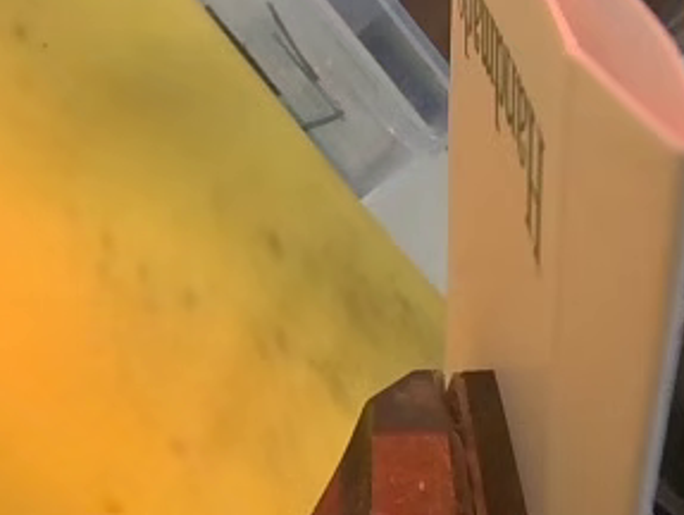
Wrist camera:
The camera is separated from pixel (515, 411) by 0.068 m.
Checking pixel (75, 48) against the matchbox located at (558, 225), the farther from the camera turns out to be pixel (75, 48).
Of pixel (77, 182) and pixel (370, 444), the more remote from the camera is pixel (77, 182).
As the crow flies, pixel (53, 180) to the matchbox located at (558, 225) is 0.249 m.
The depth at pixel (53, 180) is 0.287 m.
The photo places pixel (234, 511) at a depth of 0.255 m.
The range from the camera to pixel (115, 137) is 0.327 m.
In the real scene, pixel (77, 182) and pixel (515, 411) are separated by 0.247 m, point to point.
